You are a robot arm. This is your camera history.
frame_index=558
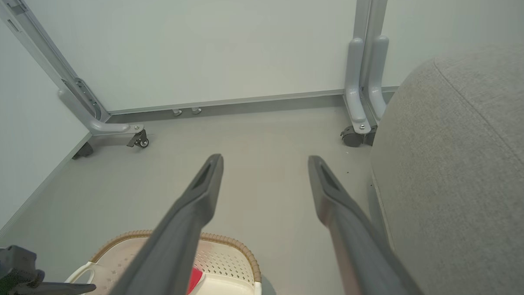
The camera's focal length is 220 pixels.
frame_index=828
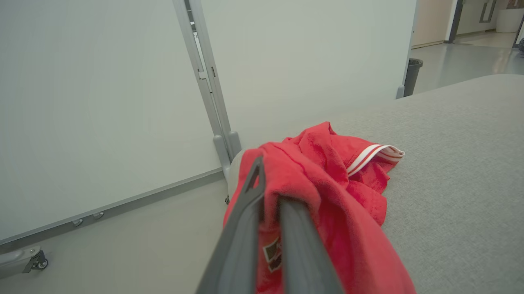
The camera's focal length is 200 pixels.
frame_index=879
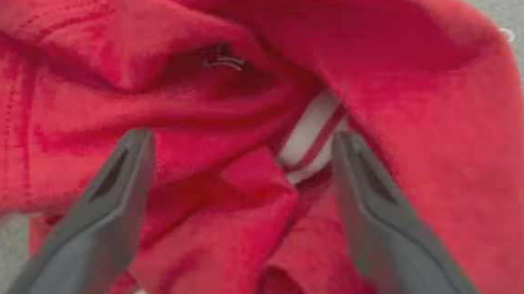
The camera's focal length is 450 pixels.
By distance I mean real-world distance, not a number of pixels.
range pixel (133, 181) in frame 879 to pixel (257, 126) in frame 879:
5.2 cm.
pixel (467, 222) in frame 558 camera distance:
18.0 cm.
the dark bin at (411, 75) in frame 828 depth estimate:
109.4 cm.
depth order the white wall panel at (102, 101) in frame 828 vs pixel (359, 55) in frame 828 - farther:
Pixel (359, 55) in frame 828.
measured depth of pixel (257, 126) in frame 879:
13.1 cm.
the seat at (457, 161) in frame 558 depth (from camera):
20.3 cm.
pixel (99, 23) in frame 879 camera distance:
11.8 cm.
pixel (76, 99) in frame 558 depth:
67.8 cm.
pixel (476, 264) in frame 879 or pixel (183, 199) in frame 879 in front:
Pixel (476, 264) in frame 879.
